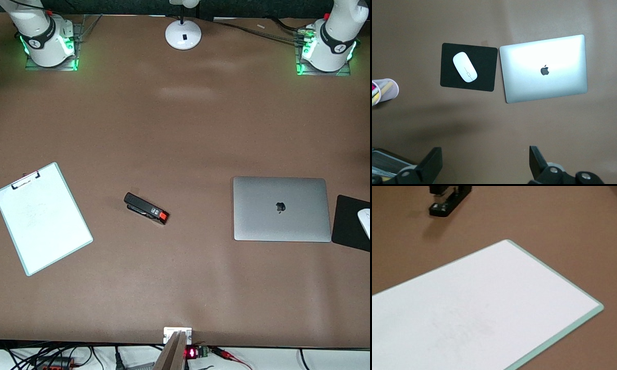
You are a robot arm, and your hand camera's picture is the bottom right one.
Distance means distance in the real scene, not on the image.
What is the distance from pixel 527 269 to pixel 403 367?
0.745 ft

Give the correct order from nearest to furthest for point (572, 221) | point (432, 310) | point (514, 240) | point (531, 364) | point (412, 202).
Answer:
point (531, 364)
point (432, 310)
point (514, 240)
point (572, 221)
point (412, 202)

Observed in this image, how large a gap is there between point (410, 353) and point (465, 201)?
39.6cm

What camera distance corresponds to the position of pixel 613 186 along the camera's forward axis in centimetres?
72.1

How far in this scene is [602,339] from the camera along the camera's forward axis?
0.371 metres

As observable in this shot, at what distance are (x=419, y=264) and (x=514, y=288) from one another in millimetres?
161

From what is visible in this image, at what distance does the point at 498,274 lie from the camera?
0.483m

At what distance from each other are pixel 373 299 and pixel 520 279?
204 millimetres

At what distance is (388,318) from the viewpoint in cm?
42.3

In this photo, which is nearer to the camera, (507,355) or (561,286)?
(507,355)

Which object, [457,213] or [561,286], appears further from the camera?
[457,213]

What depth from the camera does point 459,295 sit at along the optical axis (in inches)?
17.73

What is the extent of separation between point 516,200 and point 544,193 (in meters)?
0.071

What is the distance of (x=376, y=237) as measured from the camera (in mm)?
586

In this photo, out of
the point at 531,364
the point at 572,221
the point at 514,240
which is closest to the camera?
the point at 531,364

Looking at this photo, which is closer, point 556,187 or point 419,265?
point 419,265

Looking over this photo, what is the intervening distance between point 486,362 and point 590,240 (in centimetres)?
30.6

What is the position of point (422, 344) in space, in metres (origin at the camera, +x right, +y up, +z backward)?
(-0.085, -0.079, -0.385)

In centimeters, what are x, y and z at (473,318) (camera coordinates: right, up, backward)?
(-2.6, -5.3, -41.2)

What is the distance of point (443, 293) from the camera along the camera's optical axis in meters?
0.454

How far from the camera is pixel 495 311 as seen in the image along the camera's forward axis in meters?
0.420

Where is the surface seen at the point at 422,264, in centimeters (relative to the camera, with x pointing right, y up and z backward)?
(-11.1, 1.9, -51.5)

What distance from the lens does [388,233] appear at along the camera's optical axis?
59.4 centimetres
